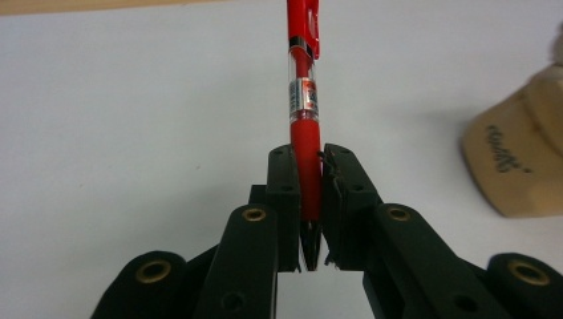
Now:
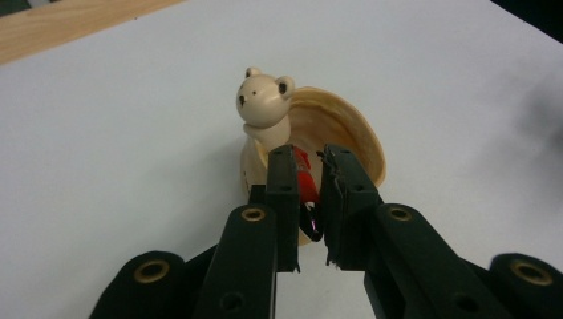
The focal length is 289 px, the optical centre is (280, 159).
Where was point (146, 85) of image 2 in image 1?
[370, 42]
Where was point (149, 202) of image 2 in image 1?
[370, 132]
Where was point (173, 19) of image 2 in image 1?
out of view
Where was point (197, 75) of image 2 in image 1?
[415, 46]
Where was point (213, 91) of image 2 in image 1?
[429, 63]
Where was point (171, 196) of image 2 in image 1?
[390, 133]
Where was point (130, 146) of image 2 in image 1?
[355, 83]
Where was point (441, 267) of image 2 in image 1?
on the gripper
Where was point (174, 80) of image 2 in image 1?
[395, 44]
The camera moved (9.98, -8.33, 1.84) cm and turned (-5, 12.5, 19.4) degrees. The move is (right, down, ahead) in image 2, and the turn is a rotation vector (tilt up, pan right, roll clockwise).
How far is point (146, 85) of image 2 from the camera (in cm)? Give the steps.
Match in image 1: (370, 42)
Lens distortion: small
Without the rotation = (370, 42) rotated by (5, -12.5, -19.4) degrees = (260, 2)
Shift in x = 260 − 146 = 114 px
Pixels from centre = 260 − 280 = -20 px
Depth = (focal length × move right − pixels from centre × move ahead) / shift = (289 × 9.98 − (-20) × 1.84) / 114 = (2884.22 − (-36.8)) / 114 = 2921.02 / 114 = 25.6 cm
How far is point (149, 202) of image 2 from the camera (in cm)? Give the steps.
Match in image 1: (370, 132)
Lens distortion: small
Without the rotation = (370, 132) rotated by (5, -12.5, -19.4) degrees = (288, 91)
Shift in x = 288 − 149 = 139 px
Pixels from centre = 288 − 280 = 8 px
Depth = (focal length × move right − pixels from centre × move ahead) / shift = (289 × 9.98 − 8 × 1.84) / 139 = (2884.22 − 14.72) / 139 = 2869.5 / 139 = 20.6 cm
